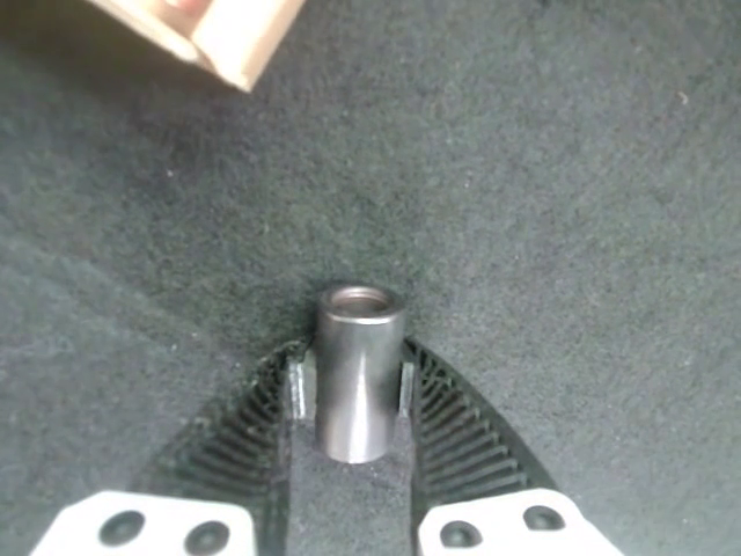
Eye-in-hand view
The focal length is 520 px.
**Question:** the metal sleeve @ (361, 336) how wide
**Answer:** 1.8 cm

